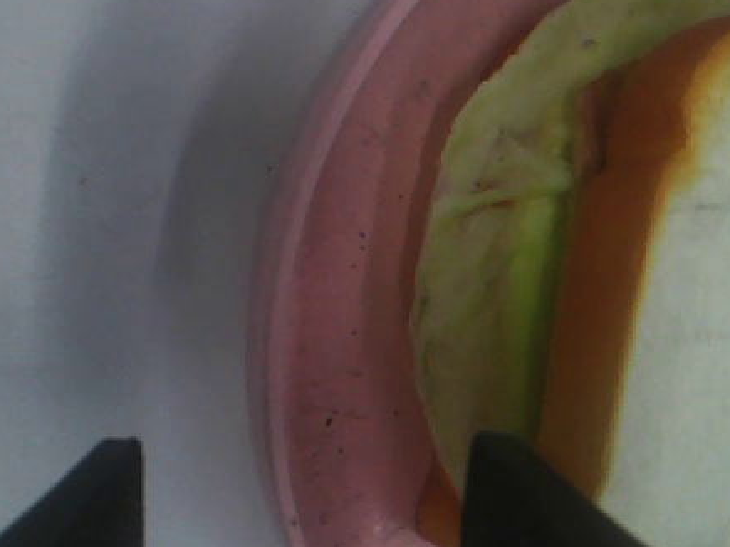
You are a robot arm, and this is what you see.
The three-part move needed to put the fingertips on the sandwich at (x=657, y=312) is 68 millimeters to the right, 8 millimeters up and 46 millimeters forward.
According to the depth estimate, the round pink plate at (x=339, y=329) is 184 millimeters from the camera.
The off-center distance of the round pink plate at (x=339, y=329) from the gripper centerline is 9 millimeters to the right.
